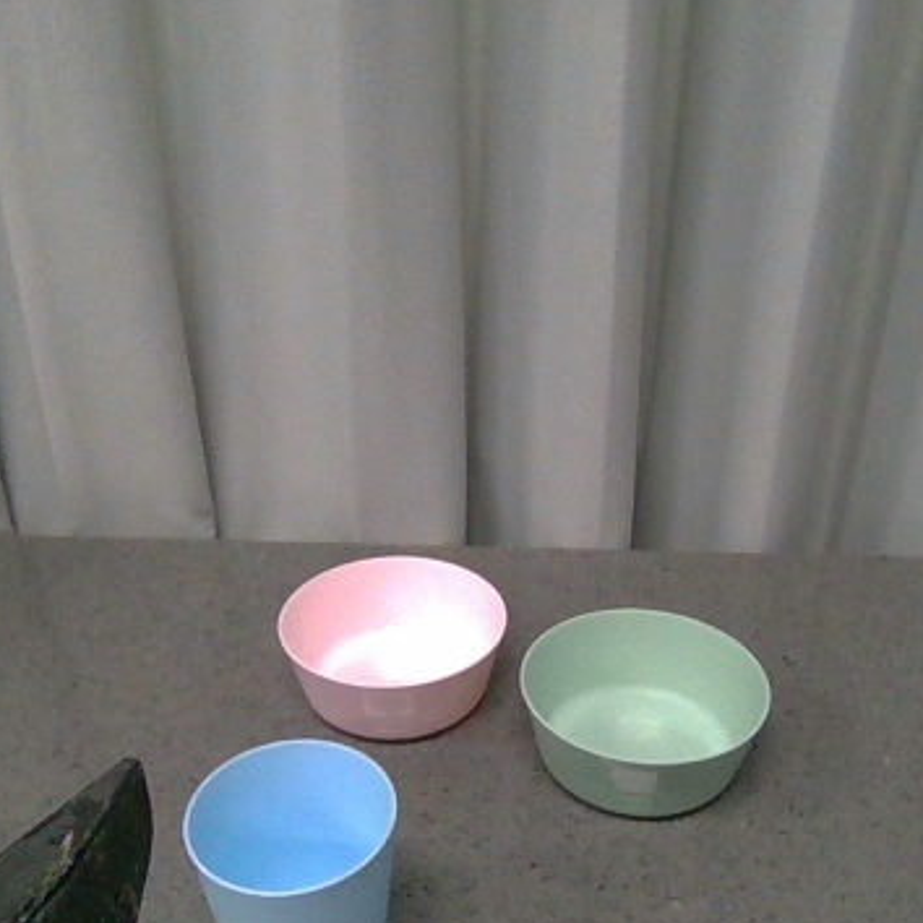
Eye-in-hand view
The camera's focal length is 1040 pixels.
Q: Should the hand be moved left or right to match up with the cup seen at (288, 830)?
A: left
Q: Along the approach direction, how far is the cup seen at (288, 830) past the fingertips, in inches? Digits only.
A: 9.0
